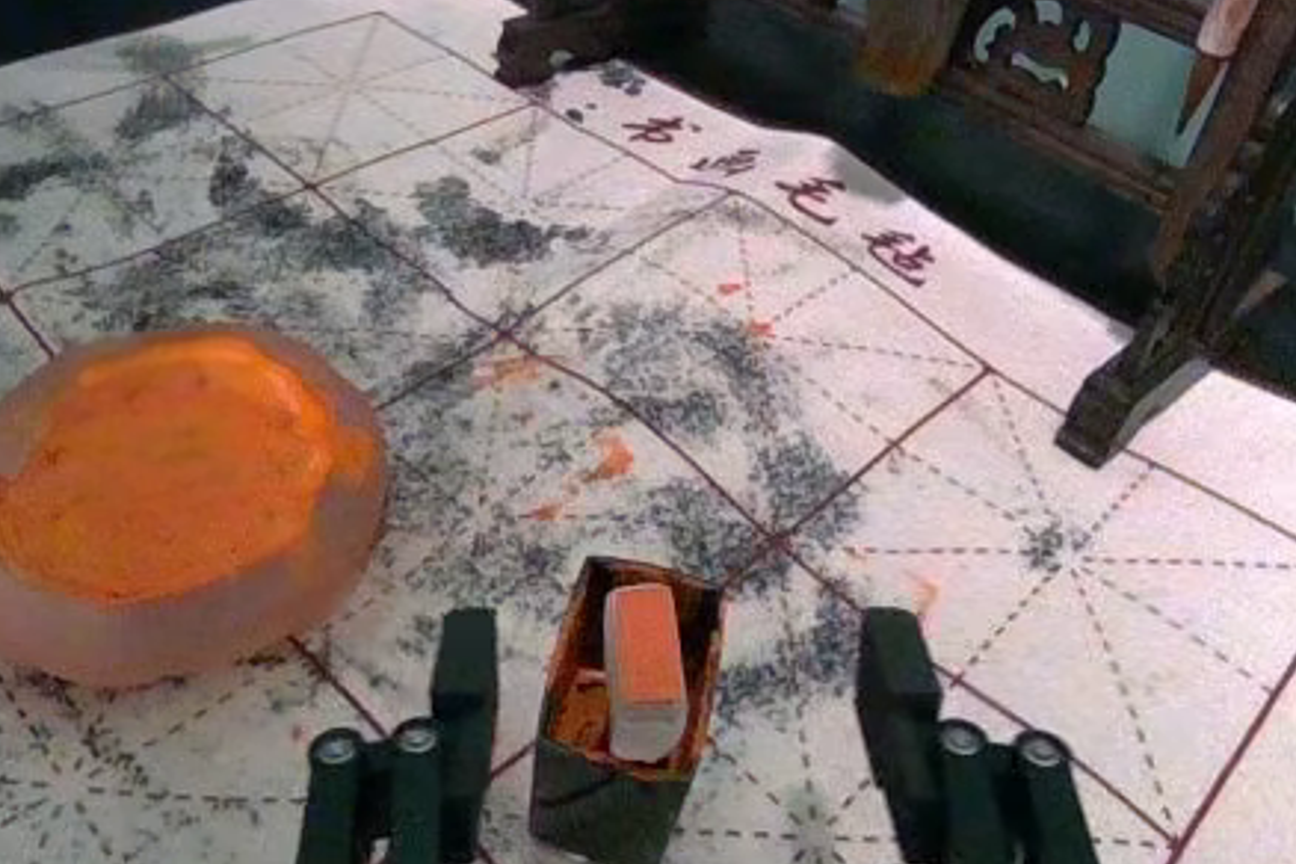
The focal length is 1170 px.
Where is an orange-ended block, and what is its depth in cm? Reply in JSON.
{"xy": [640, 679], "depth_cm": 16.7}
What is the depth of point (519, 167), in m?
0.41
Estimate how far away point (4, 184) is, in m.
0.37
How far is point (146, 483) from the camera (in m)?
0.26
